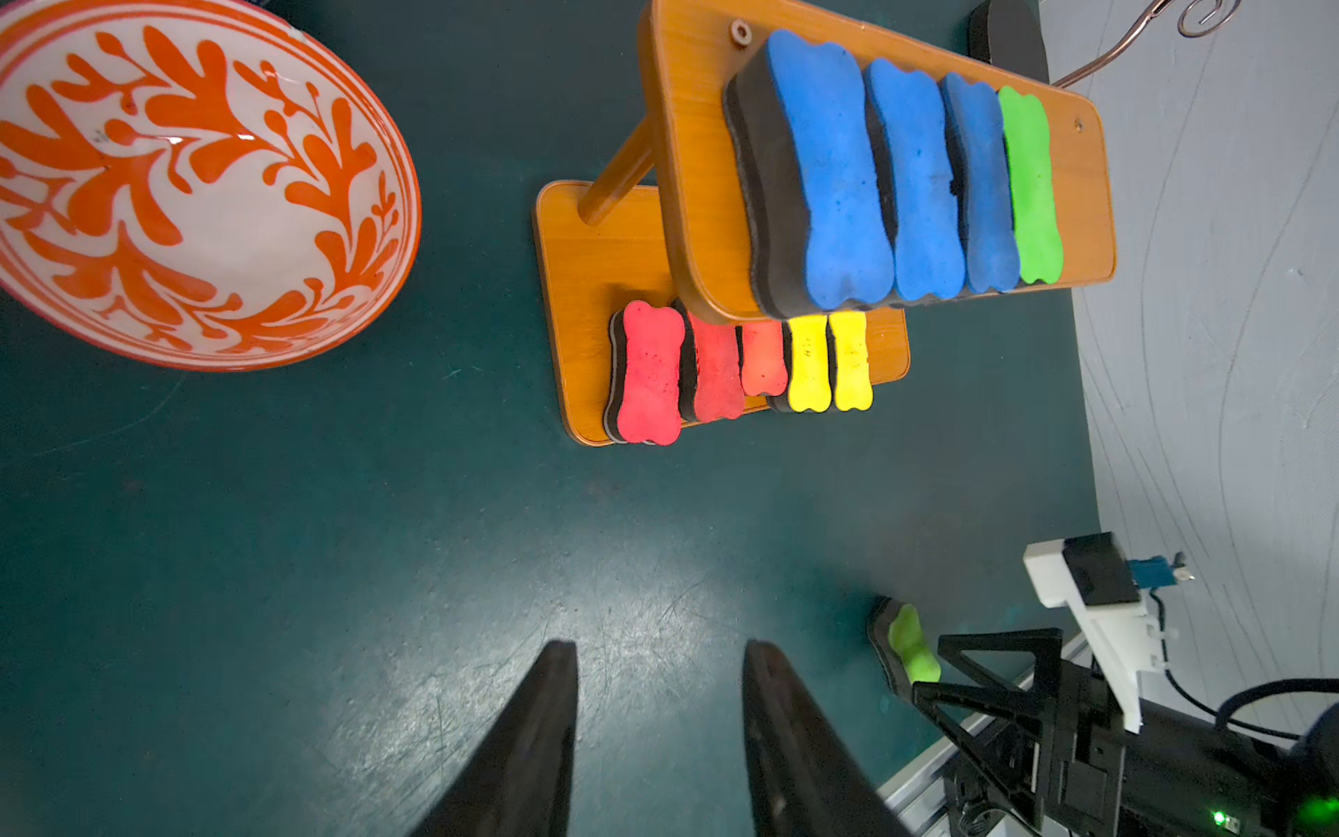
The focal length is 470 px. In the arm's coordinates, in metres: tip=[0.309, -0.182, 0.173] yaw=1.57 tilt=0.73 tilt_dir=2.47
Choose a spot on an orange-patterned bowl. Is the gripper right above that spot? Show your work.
Orange-patterned bowl: at (211, 213)
Spot straight below the gripper: (504, 536)
Error right in the image ≈ -0.114 m
Error up in the image ≈ 0.126 m
Image right, in the arm's axes = (cos(yaw), sin(yaw)) = (cos(1.57), sin(1.57)) = (0.001, 1.000)
Image up, in the arm's axes = (-sin(yaw), cos(yaw)) = (-1.000, 0.001)
Move = error right × image right + error up × image up = -0.114 × (0.001, 1.000) + 0.126 × (-1.000, 0.001) = (-0.126, -0.114) m
Target = tip + move = (0.309, -0.182) + (-0.126, -0.114) = (0.183, -0.296) m
Length of the move = √((-0.126)² + (-0.114)²) = 0.170 m
Lined up (within 0.02 m)? 0.170 ≥ 0.02, so no
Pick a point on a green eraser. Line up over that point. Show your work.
Green eraser: at (1025, 111)
Spot straight below the gripper: (504, 536)
Error right in the image ≈ 0.162 m
Error up in the image ≈ 0.163 m
Image right, in the arm's axes = (cos(yaw), sin(yaw)) = (cos(1.57), sin(1.57)) = (0.001, 1.000)
Image up, in the arm's axes = (-sin(yaw), cos(yaw)) = (-1.000, 0.001)
Move = error right × image right + error up × image up = 0.162 × (0.001, 1.000) + 0.163 × (-1.000, 0.001) = (-0.163, 0.162) m
Target = tip + move = (0.309, -0.182) + (-0.163, 0.162) = (0.146, -0.020) m
Length of the move = √((-0.163)² + 0.162²) = 0.230 m
Already lined up (within 0.02 m)? 0.230 ≥ 0.02, so no
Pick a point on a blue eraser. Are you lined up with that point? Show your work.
Blue eraser: at (913, 167)
Spot straight below the gripper: (504, 536)
Error right in the image ≈ 0.089 m
Error up in the image ≈ 0.122 m
Image right, in the arm's axes = (cos(yaw), sin(yaw)) = (cos(1.57), sin(1.57)) = (0.001, 1.000)
Image up, in the arm's axes = (-sin(yaw), cos(yaw)) = (-1.000, 0.001)
Move = error right × image right + error up × image up = 0.089 × (0.001, 1.000) + 0.122 × (-1.000, 0.001) = (-0.122, 0.089) m
Target = tip + move = (0.309, -0.182) + (-0.122, 0.089) = (0.187, -0.093) m
Length of the move = √((-0.122)² + 0.089²) = 0.151 m
Lined up (within 0.02 m)? 0.151 ≥ 0.02, so no
